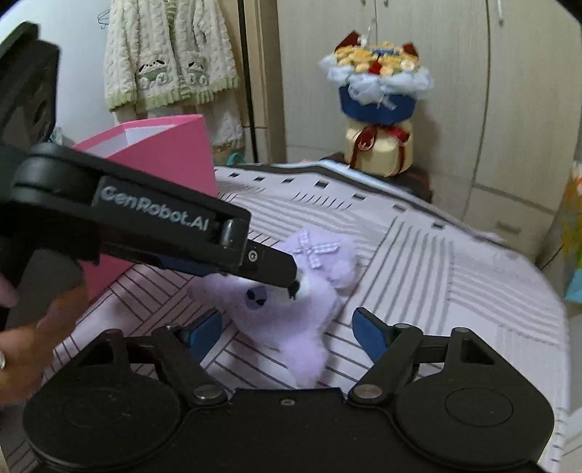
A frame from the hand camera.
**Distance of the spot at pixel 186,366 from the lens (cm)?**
6.7 centimeters.

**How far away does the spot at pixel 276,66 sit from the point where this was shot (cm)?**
100.2 centimeters.

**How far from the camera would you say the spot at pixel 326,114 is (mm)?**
853 millimeters.

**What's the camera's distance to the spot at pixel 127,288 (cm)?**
21.7 centimeters.

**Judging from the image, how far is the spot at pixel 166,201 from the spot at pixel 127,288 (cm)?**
18.9 centimeters.

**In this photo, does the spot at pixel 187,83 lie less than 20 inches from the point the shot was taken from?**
Nope.

